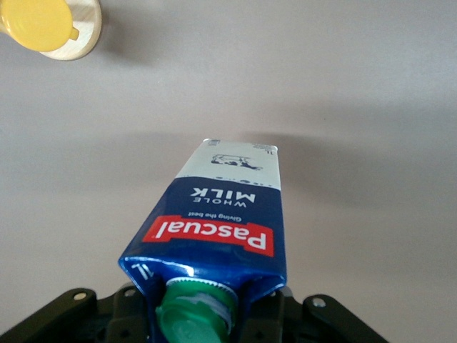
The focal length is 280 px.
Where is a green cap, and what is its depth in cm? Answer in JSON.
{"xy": [196, 312], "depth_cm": 9.7}
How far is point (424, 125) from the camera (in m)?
0.418
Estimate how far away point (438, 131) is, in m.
0.419
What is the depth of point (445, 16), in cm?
37.5
